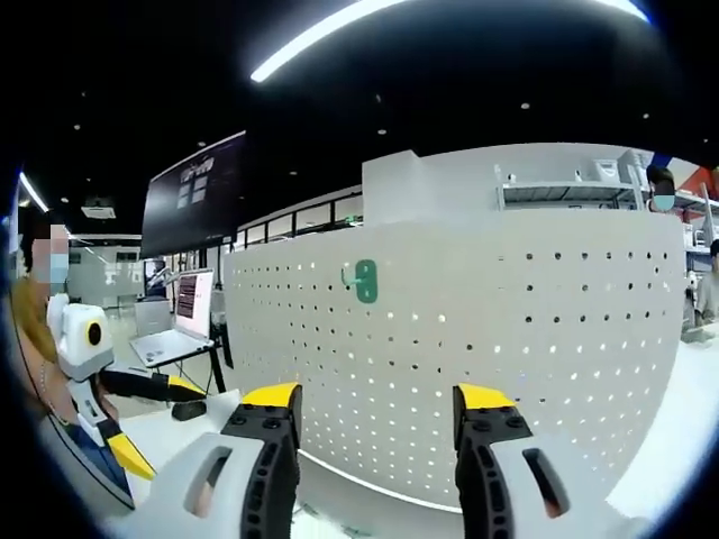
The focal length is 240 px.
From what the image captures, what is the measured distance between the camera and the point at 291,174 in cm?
340.8

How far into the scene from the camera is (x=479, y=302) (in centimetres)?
18.7

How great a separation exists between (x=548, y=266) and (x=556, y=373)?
0.094m

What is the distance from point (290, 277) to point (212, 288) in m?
0.542

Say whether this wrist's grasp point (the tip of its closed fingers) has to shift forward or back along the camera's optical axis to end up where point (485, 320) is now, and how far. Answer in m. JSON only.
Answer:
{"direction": "forward", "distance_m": 0.056}

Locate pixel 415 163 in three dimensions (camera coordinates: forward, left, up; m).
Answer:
(2.721, -0.526, 1.413)

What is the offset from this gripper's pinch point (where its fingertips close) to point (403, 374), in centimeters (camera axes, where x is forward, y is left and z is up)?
(9.7, -2.0, -4.4)

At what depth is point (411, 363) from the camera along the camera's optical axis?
220mm

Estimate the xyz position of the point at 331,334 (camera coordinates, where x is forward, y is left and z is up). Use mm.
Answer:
(272, 49, -69)

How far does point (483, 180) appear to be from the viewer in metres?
2.358

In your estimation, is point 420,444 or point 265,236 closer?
point 420,444

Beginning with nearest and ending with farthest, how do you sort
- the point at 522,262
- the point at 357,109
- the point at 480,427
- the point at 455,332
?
the point at 480,427
the point at 522,262
the point at 455,332
the point at 357,109

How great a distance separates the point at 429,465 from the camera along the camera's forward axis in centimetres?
20.8

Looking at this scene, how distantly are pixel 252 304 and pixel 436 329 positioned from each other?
0.310 meters

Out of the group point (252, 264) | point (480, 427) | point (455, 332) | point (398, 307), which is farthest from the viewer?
point (252, 264)

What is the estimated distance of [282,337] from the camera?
1.068 ft

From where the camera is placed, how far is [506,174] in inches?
86.88

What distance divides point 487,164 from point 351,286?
279.1 cm

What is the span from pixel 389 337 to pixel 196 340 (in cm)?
73.7

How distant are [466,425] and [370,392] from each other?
198 millimetres

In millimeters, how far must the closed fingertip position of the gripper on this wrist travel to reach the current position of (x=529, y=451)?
92

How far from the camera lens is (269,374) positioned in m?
0.355

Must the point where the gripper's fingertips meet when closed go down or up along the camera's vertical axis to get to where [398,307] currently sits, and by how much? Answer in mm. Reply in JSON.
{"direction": "up", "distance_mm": 25}

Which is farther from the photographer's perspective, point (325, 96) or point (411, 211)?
point (411, 211)

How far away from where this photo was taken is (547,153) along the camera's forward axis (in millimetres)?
1906

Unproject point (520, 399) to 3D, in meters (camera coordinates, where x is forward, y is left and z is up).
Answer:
(0.163, -0.133, -0.112)

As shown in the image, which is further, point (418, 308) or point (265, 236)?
point (265, 236)
